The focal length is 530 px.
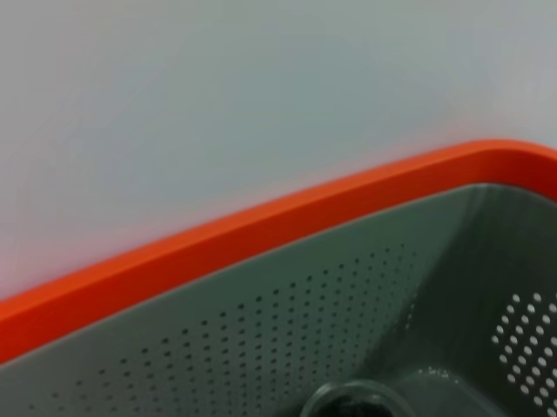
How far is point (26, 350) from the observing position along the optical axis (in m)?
0.204

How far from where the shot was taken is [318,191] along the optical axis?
25.2cm

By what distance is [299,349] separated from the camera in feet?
1.017

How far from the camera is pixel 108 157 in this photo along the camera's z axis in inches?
7.69

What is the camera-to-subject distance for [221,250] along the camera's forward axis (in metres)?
0.231

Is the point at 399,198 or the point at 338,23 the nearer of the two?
the point at 338,23

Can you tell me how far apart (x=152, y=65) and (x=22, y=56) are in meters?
0.041

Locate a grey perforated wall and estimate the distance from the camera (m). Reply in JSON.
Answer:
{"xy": [287, 330], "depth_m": 0.292}

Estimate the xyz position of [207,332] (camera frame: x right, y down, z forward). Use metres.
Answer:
(-0.031, 0.059, 0.257)

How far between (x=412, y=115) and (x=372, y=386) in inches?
6.71

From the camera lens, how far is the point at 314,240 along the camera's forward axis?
259mm

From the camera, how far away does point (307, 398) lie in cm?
34.8

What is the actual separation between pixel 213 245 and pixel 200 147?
0.043 m

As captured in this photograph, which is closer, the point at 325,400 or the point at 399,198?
the point at 399,198

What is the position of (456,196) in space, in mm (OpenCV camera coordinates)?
(103, -8, 298)

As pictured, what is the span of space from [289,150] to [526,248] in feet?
0.528

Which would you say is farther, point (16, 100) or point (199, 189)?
point (199, 189)

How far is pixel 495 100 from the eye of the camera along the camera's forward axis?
0.959ft
